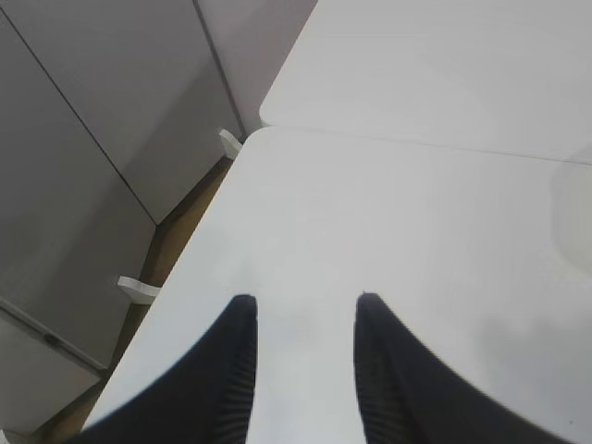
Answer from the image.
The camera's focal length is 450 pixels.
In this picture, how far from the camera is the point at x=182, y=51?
approx. 43.3 in

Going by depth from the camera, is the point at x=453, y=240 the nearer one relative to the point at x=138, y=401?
nope

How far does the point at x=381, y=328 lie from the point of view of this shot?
approx. 3.8 in

